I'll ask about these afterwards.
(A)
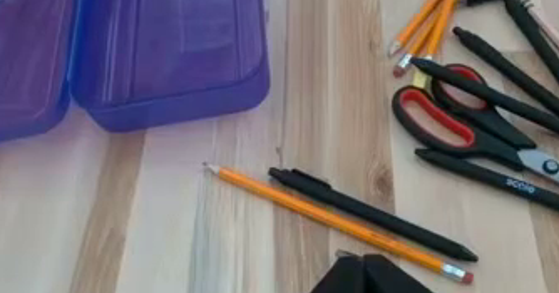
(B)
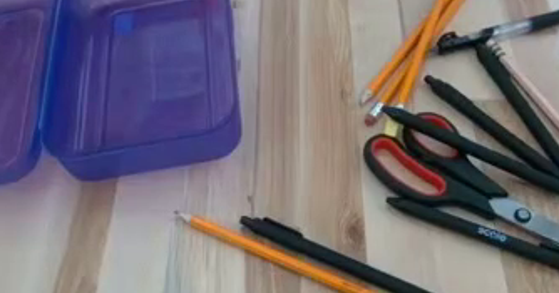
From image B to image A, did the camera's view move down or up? down
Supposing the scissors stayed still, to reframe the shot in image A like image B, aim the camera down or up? up
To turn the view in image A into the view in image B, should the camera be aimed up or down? up
